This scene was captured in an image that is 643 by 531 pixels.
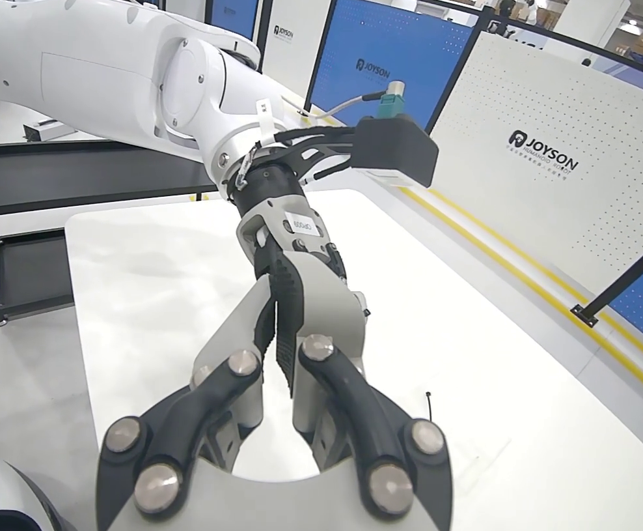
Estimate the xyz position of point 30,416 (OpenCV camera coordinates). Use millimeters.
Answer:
(-642, 339, 620)

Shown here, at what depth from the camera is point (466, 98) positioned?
1743mm

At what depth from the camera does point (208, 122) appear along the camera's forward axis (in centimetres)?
24.1

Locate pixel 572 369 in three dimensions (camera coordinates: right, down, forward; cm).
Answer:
(105.3, 44.4, 140.1)

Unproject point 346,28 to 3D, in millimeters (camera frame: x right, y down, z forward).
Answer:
(172, -1628, 2111)

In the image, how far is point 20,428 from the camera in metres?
0.598

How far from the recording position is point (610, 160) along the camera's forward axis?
4.693 feet

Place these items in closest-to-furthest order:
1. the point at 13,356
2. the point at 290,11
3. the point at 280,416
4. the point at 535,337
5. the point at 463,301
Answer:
the point at 280,416 → the point at 463,301 → the point at 13,356 → the point at 535,337 → the point at 290,11

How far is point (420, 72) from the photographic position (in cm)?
186.4

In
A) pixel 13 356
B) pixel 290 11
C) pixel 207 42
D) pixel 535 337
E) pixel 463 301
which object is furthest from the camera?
pixel 290 11

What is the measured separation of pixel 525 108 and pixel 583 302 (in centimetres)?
100.0

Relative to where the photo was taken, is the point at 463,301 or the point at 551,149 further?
the point at 551,149

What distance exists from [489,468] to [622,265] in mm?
1663

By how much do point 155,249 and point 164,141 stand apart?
0.633ft

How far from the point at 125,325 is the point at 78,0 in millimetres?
295

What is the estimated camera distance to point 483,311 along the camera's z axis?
53.9 centimetres

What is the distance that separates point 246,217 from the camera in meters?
0.230

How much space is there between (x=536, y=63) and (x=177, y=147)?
1878mm

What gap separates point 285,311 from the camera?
105 mm

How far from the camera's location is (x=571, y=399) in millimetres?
458

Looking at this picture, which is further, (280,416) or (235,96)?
(280,416)

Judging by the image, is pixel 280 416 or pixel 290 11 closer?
pixel 280 416

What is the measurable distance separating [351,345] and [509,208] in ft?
6.478
